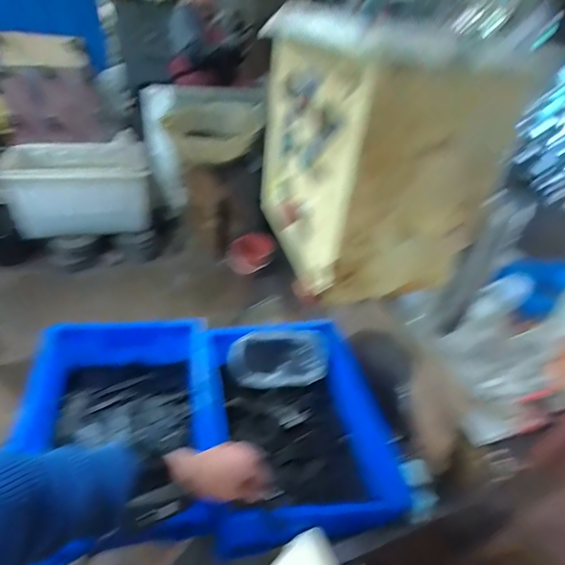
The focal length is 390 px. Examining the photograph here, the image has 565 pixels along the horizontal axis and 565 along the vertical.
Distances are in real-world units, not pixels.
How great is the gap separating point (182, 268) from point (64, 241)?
0.622m

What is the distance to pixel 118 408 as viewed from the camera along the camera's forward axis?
761 millimetres

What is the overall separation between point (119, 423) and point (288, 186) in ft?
1.794

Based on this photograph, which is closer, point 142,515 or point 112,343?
point 142,515

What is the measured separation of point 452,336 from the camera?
0.631m

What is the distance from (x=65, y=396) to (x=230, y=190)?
148.2cm

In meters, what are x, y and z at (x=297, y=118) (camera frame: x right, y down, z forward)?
(0.020, -0.220, 0.538)

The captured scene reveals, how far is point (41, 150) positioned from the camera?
7.015ft

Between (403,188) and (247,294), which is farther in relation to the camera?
(247,294)

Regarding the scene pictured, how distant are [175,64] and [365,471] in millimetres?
2640

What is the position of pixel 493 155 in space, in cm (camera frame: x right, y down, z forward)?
(23.7, -14.2, 44.5)

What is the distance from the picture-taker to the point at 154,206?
2.299m

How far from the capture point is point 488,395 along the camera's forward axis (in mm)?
549

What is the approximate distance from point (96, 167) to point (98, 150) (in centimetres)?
18.7

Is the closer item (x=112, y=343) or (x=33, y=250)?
(x=112, y=343)

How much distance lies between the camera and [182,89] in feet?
7.641

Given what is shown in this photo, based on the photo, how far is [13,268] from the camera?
2.135 metres

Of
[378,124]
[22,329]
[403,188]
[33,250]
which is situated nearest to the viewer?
[378,124]

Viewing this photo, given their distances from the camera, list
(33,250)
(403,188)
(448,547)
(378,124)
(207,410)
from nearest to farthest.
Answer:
1. (378,124)
2. (403,188)
3. (448,547)
4. (207,410)
5. (33,250)

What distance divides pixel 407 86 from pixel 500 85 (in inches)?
3.83

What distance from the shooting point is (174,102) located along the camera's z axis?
2.380 metres

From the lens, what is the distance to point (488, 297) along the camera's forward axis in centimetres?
66.5

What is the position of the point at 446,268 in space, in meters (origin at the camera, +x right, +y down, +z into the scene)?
(0.229, -0.020, 0.547)
